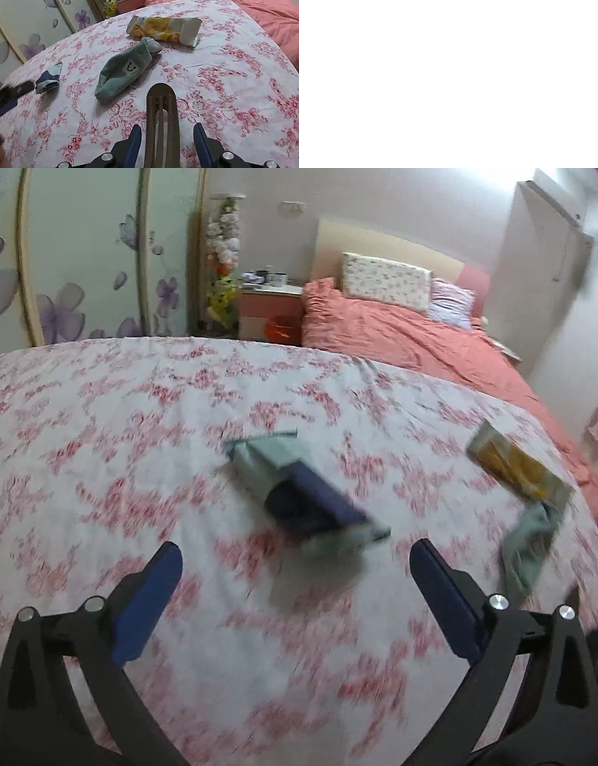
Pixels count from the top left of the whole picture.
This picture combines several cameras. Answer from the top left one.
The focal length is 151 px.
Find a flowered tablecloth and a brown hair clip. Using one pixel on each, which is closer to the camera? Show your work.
Flowered tablecloth: pixel (241, 68), depth ~ 16.9 cm
Brown hair clip: pixel (161, 139), depth ~ 11.6 cm
Compare the depths: 11.6 < 16.9
Answer: brown hair clip
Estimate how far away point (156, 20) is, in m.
0.24
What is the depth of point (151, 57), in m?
0.19
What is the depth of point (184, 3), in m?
0.34
